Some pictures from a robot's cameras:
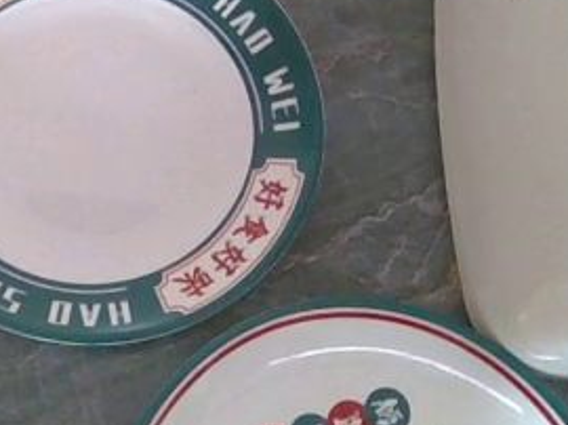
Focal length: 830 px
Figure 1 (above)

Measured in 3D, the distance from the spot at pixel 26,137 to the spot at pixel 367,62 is 6 inches.
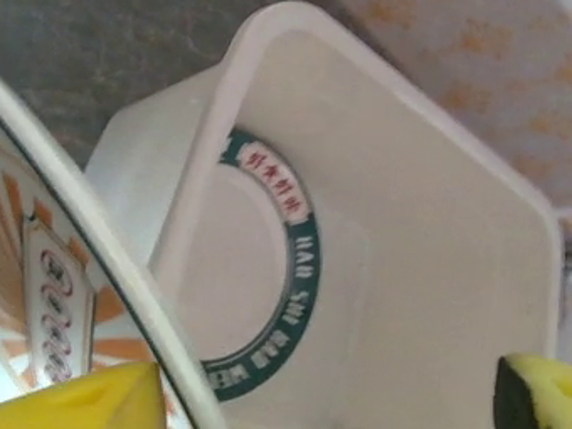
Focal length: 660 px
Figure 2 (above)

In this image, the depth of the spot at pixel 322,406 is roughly 22 inches.
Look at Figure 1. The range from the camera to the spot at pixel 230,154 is 13 inches.
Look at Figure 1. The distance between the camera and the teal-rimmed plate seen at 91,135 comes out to 13 inches.
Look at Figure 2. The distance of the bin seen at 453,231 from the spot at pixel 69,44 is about 13 inches.
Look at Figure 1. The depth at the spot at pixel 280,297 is 13 inches.
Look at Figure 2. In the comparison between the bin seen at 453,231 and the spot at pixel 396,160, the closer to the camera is the spot at pixel 396,160.
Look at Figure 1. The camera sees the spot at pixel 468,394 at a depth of 13 inches.
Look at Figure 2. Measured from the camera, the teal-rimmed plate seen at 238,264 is 19 inches away.
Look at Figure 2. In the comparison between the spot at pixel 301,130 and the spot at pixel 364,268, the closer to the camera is the spot at pixel 301,130.
